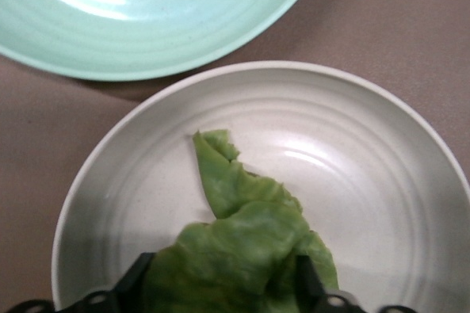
The gap between the jaw tips and the lettuce near column 242, row 276 is about 1.3 inches.
